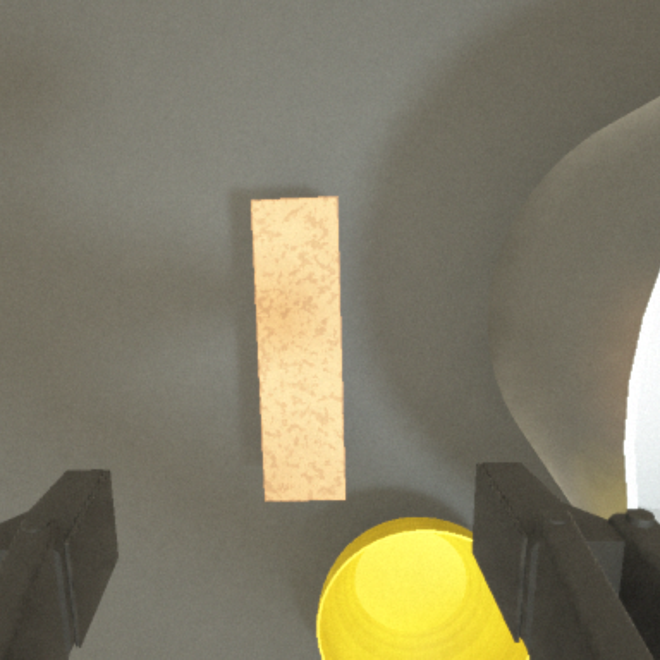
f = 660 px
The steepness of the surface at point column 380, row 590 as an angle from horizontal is 0 degrees.
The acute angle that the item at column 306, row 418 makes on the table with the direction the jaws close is 89 degrees.
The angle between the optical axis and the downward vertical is 9 degrees.
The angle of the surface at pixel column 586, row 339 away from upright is 5 degrees.
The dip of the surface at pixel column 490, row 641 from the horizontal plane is 64 degrees.
